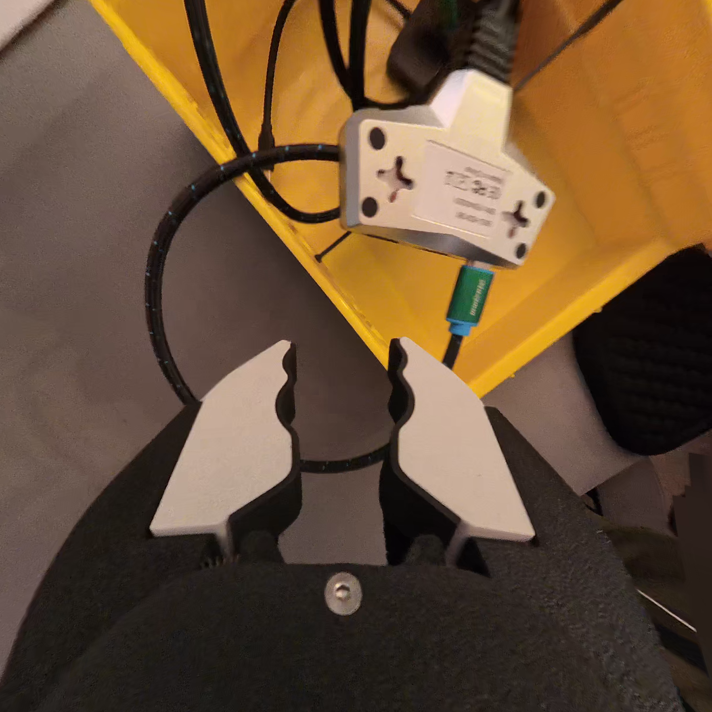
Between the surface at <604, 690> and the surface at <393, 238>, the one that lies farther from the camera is the surface at <393, 238>.
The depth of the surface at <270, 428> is 83mm.
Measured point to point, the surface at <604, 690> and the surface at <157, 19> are 269mm apart.
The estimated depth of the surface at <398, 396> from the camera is 104mm.
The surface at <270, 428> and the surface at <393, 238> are 93mm apart.
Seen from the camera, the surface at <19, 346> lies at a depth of 238mm.
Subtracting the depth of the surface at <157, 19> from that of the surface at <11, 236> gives 62mm.
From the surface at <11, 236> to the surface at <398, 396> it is 296mm.
